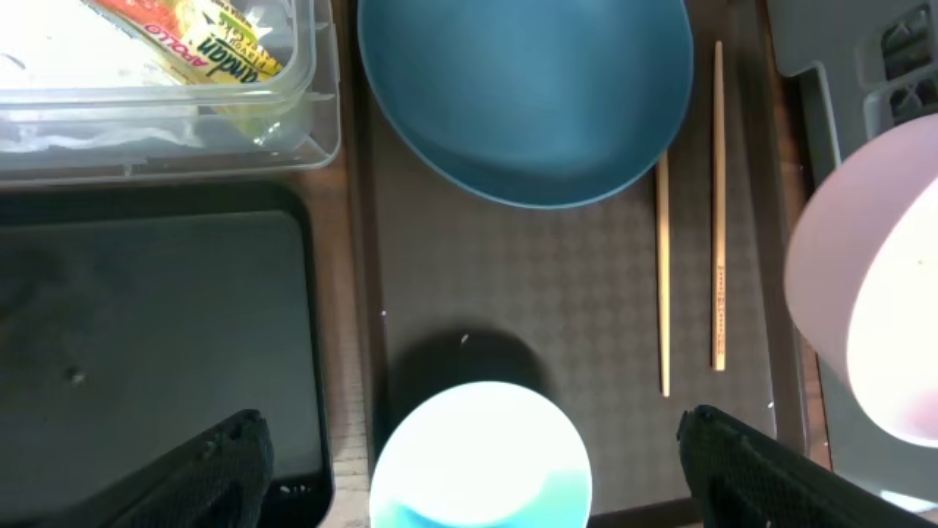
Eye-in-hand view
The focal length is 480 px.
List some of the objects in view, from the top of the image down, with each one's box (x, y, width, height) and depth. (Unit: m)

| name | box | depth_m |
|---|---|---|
| blue bowl | [359, 0, 334, 208] | 0.318 |
| clear plastic container | [0, 0, 340, 185] | 0.231 |
| brown tray | [350, 0, 456, 527] | 0.302 |
| yellow snack packet | [88, 0, 195, 84] | 0.266 |
| wooden chopstick | [657, 151, 13, 246] | 0.331 |
| black tray | [0, 182, 334, 345] | 0.265 |
| white cup | [369, 381, 223, 147] | 0.292 |

